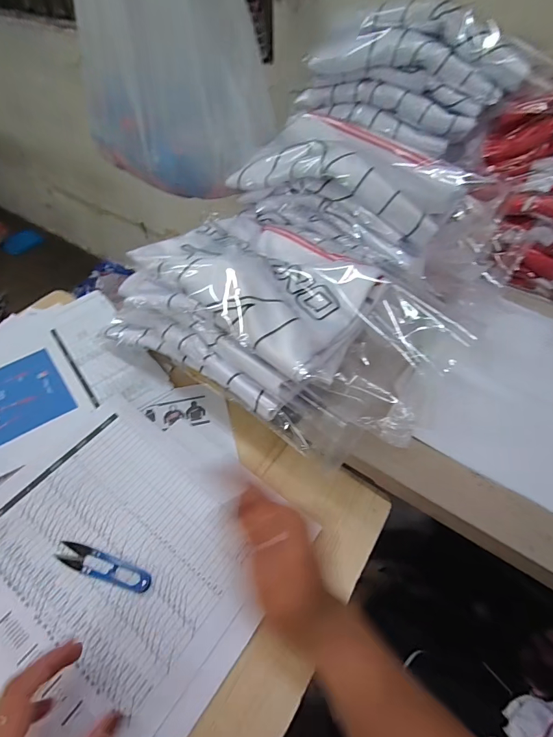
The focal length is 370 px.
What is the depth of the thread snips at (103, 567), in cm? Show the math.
Edge pixels: (56, 554), (148, 589)
True size ≈ 10.1 cm
Size in the image = √((148 − 56)² + (589 − 554)²) = 98 px
Distance from the camera = focal length × true size / size in the image = 370 × 10.1 / 98 = 38.1 cm
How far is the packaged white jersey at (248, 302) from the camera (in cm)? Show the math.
Edge pixels: (137, 249), (304, 370)
True size ≈ 23.4 cm
Size in the image = √((304 − 137)² + (370 − 249)²) = 206 px
Distance from the camera = focal length × true size / size in the image = 370 × 23.4 / 206 = 42.0 cm
